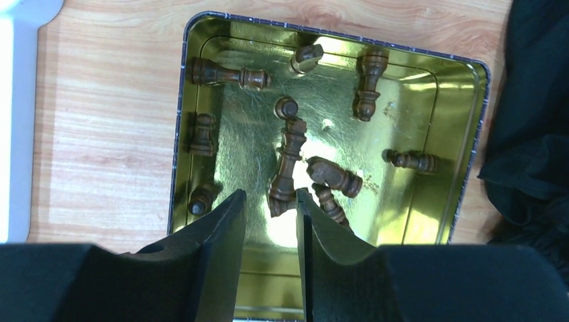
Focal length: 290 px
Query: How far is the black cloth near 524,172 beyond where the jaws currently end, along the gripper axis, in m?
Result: 0.036 m
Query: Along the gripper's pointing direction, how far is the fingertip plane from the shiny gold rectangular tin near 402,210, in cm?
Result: 3.5 cm
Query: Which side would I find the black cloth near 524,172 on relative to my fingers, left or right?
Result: right
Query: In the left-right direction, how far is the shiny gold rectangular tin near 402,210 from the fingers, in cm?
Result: right: 10.2 cm
